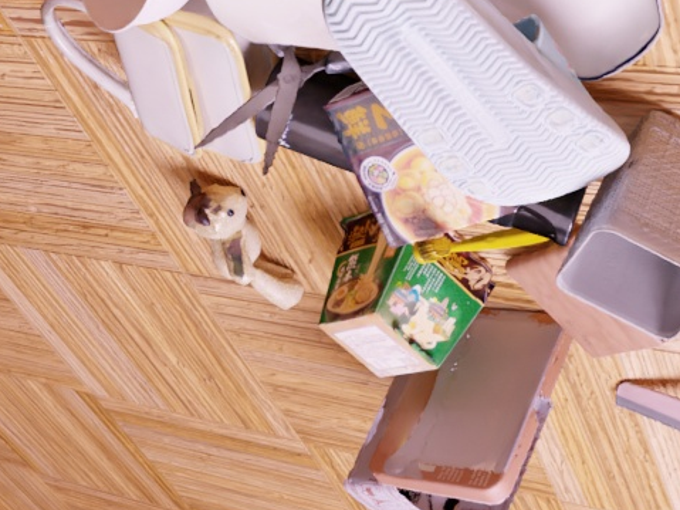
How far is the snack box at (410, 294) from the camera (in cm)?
109.3
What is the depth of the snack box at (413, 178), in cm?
88.6
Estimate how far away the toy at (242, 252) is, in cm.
118.9
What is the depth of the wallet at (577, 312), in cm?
103.7
